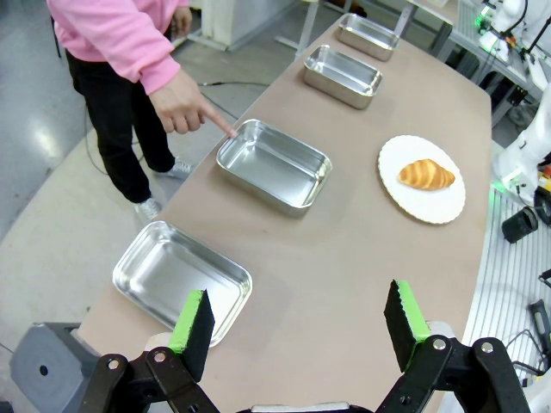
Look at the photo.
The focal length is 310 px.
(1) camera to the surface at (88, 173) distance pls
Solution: The camera is separated from the surface at (88, 173) by 1.55 meters.
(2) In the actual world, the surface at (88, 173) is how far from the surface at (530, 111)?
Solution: The surface at (88, 173) and the surface at (530, 111) are 3.80 meters apart.
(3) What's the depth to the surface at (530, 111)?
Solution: The camera sees the surface at (530, 111) at a depth of 2.28 meters.
